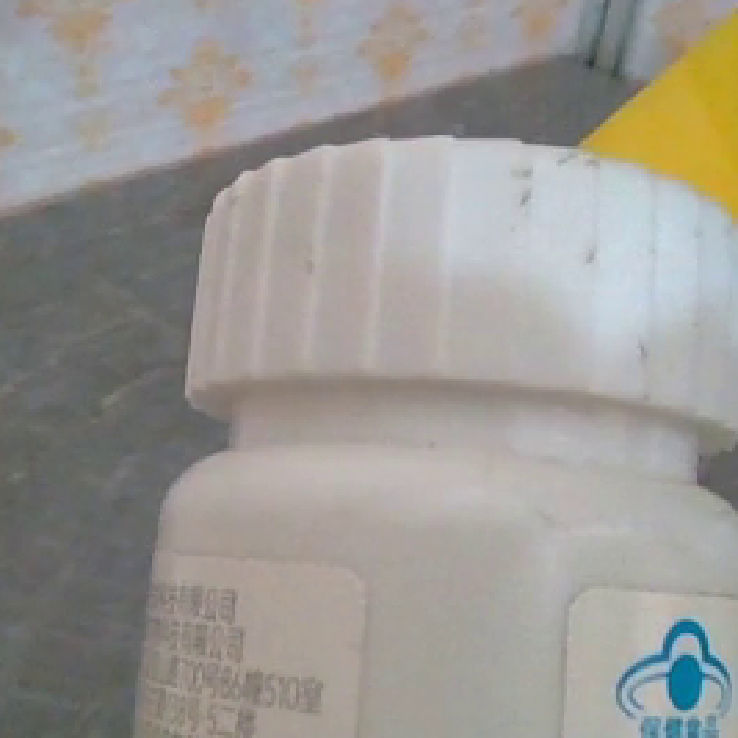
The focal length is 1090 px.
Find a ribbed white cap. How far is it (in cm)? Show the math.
Pixel: (432, 261)
Edges: (466, 383), (482, 143)
Size in pixels = √((482 − 466)² + (383 − 143)²) = 241 px
Real size ≈ 1.5 cm
Distance from the camera = focal length × real size ÷ size in pixels = 1090 × 1.5 ÷ 241 = 6.8 cm
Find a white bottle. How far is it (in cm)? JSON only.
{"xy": [443, 733], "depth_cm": 6.0}
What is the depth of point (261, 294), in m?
0.071
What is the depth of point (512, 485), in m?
0.063
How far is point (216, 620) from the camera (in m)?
0.067
